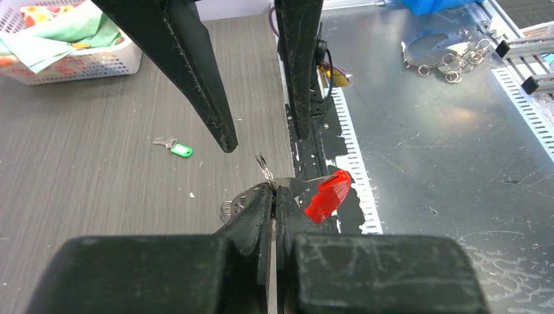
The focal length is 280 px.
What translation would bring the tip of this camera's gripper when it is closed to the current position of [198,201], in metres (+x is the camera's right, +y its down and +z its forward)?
(-0.137, 0.059, 0.356)

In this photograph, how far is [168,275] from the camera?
0.032 meters

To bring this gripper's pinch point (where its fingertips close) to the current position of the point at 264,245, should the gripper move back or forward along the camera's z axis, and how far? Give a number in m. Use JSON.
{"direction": "back", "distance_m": 0.068}

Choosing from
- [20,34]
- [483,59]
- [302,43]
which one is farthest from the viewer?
[483,59]

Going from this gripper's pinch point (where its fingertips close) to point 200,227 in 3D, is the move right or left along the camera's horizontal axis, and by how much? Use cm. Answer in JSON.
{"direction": "left", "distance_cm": 12.7}

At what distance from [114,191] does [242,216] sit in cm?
51.8

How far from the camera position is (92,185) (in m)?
0.534

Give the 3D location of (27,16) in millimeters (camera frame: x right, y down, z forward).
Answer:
(-611, -350, 687)

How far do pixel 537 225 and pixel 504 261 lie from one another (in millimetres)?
92

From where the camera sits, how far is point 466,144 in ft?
1.746

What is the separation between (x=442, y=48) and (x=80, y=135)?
84.0 centimetres

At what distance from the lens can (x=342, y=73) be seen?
63.8 centimetres

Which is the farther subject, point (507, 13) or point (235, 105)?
point (507, 13)

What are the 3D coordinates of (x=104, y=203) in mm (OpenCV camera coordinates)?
(-316, 82, 513)

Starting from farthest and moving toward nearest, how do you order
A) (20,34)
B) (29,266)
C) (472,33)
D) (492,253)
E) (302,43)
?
1. (472,33)
2. (20,34)
3. (29,266)
4. (492,253)
5. (302,43)

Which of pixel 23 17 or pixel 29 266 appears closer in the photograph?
pixel 29 266

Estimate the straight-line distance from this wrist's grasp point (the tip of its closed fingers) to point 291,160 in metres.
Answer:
0.390

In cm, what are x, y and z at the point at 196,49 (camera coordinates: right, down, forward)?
(-3.1, -4.3, 11.0)

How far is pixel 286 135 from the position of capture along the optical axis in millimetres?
566

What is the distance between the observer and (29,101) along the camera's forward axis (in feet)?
2.132

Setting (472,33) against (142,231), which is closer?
(142,231)

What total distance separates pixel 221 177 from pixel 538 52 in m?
0.756

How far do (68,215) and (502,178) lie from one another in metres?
0.779

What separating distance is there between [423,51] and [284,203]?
69.9 cm

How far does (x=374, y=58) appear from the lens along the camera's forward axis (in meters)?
0.660

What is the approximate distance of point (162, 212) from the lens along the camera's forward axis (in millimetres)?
500

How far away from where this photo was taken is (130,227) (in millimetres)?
489
